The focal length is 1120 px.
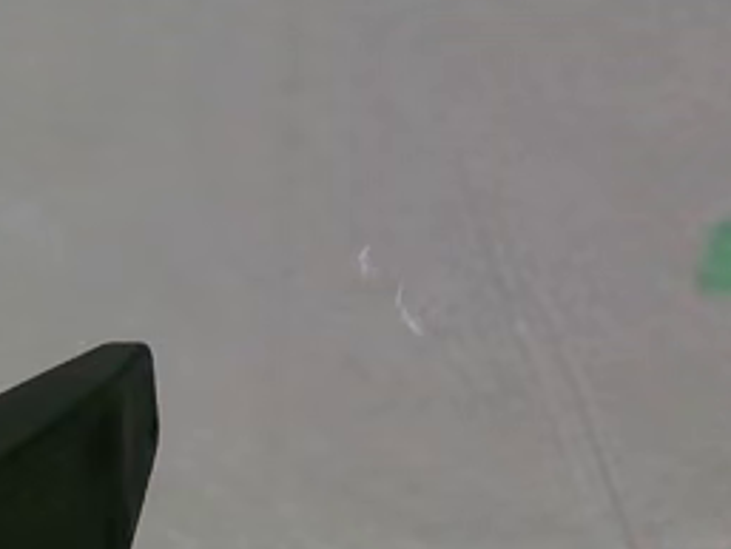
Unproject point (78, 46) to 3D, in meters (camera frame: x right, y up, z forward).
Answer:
(-0.077, 0.062, 0.306)

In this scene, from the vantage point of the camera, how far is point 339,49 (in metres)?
0.298

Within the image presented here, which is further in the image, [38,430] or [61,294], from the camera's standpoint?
[61,294]

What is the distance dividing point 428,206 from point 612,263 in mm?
51

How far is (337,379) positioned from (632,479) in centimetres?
8.1

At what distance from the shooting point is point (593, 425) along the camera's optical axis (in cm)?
28.9

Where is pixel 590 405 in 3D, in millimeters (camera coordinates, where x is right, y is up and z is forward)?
(58, -34, 290)

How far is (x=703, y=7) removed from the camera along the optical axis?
0.287 metres

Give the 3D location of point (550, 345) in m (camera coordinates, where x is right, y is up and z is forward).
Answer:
(0.048, -0.018, 0.291)

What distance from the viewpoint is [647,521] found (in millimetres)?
287

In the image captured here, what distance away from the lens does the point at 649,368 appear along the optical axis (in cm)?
28.8

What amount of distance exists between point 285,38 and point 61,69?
0.062 metres

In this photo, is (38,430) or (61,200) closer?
(38,430)

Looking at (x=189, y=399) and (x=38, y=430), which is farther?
(x=189, y=399)

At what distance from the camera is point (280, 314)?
299 mm

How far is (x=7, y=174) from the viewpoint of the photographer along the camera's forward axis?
0.308 m

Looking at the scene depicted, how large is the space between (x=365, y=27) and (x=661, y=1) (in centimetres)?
7.9

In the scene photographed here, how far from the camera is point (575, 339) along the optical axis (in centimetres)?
29.0

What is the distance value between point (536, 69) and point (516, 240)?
46 millimetres

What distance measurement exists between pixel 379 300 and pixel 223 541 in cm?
7.5

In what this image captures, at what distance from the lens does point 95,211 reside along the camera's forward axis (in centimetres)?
30.5
